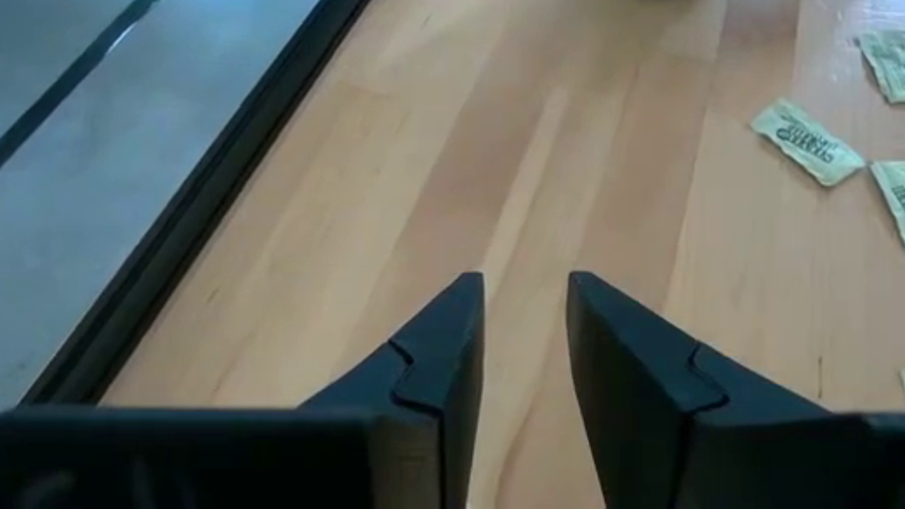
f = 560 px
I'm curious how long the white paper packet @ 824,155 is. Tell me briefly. Probably 58 millimeters.
